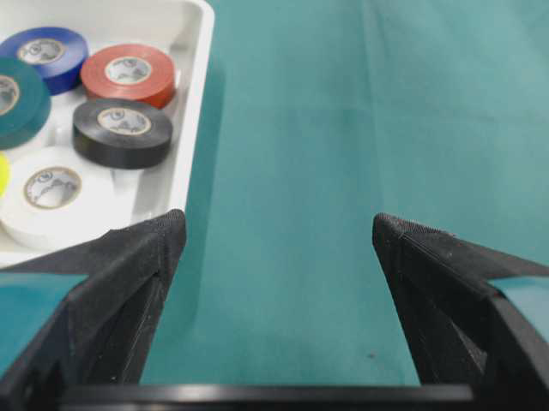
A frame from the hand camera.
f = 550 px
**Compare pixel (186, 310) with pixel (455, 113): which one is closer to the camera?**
Pixel (186, 310)

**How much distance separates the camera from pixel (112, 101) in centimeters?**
About 41.4 centimetres

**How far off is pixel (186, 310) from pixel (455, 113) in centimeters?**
About 29.9 centimetres

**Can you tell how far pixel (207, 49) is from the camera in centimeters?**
About 44.6 centimetres

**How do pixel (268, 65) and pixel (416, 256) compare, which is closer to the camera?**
Pixel (416, 256)

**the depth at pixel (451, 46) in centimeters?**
About 55.0 centimetres

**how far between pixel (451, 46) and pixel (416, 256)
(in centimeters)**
About 47.7 centimetres

